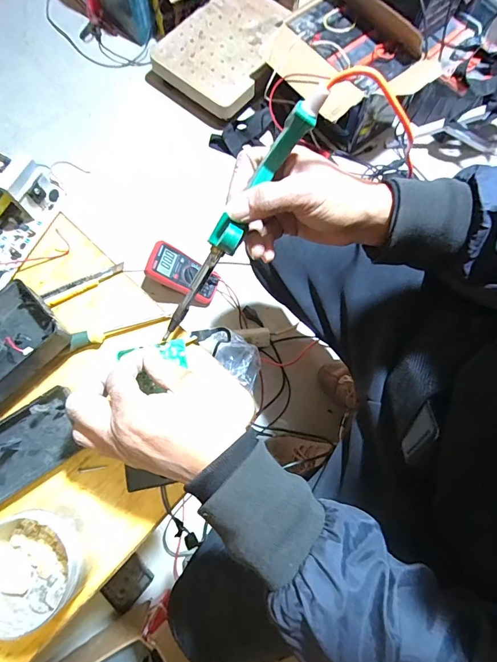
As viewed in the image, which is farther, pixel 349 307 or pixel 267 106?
pixel 267 106

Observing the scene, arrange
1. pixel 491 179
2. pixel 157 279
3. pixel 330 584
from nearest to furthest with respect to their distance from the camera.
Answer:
pixel 330 584, pixel 491 179, pixel 157 279

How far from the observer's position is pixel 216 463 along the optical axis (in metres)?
0.257

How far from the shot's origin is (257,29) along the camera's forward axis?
1069mm

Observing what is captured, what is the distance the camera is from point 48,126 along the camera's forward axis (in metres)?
1.130

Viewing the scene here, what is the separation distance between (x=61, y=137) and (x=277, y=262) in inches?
36.76

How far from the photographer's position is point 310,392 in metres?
0.941

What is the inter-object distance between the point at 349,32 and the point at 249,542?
117.0cm

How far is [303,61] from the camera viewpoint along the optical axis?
940mm

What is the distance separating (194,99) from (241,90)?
142 mm

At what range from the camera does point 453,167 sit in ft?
3.607

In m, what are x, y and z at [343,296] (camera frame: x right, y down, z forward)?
(0.141, -0.051, 0.554)

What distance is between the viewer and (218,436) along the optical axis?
274 mm

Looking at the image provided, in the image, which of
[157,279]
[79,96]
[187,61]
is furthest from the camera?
[79,96]

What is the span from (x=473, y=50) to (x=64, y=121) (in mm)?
1146

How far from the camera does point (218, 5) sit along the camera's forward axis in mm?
1084

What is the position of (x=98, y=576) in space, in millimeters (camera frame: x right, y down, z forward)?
(-134, 220, 337)

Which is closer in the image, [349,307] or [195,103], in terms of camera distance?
[349,307]

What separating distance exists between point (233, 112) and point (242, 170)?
2.863 ft

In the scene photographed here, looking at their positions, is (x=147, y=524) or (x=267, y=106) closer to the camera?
(x=147, y=524)

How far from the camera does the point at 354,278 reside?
21.21 inches

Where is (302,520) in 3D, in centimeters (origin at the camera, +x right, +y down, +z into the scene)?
(3.7, 12.8, 25.2)

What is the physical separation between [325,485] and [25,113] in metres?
1.326
